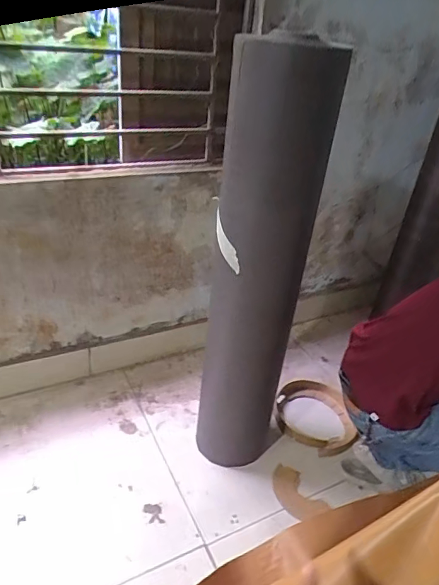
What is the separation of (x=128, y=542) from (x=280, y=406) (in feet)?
2.623

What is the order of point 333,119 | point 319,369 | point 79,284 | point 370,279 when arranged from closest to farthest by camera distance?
1. point 333,119
2. point 79,284
3. point 319,369
4. point 370,279

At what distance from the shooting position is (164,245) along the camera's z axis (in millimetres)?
1726

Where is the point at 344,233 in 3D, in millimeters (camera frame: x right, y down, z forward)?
(633, -298, 2252)

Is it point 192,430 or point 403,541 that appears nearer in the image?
point 403,541

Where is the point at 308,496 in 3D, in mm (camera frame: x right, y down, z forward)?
(294, 676, 1475)

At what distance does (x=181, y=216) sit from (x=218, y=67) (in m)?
0.534

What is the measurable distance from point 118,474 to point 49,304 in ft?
2.094

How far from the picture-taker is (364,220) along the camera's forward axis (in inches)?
88.58

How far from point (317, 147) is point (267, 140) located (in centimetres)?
17.4

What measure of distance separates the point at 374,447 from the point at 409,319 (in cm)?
41.0

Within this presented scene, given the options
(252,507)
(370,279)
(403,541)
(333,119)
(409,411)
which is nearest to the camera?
(403,541)

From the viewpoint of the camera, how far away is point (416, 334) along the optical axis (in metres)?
1.308

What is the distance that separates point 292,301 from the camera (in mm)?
1387

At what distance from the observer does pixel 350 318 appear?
2535 mm

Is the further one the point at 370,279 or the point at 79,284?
the point at 370,279

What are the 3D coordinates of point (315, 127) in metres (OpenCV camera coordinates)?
(0.215, -0.371, 1.002)

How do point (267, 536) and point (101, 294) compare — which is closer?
point (267, 536)

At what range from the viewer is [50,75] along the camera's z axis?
2101 mm

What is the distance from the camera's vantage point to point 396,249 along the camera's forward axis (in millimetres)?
2388

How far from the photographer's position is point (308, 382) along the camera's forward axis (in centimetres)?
193.8

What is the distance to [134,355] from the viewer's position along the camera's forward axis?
1892 mm

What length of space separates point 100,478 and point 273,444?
23.86 inches
